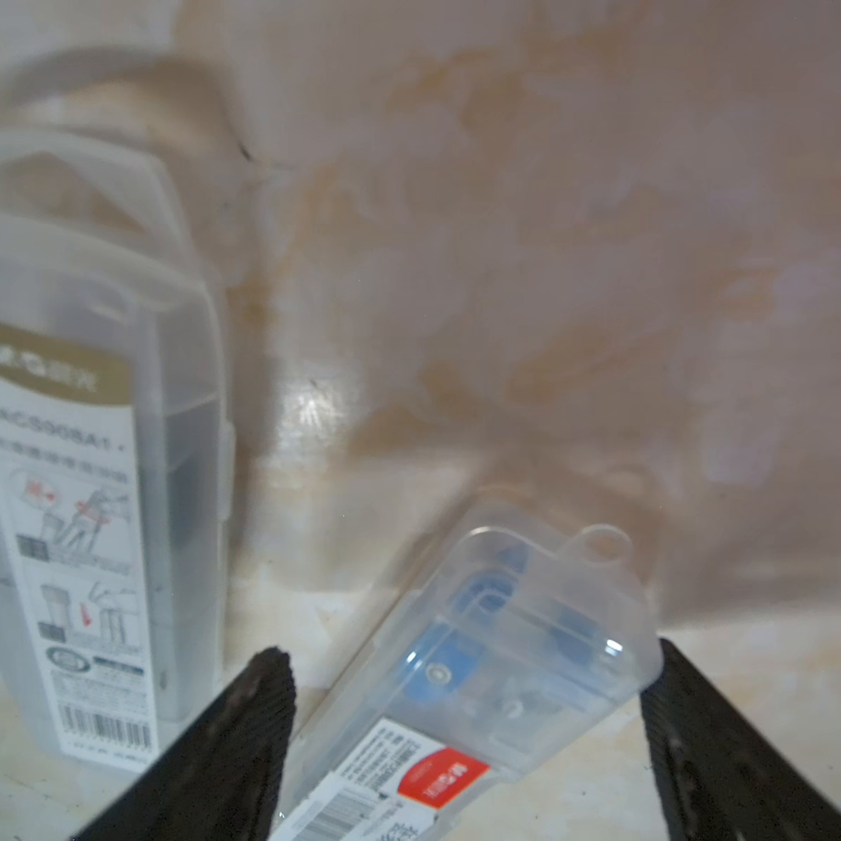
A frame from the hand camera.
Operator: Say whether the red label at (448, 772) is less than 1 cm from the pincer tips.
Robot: No.
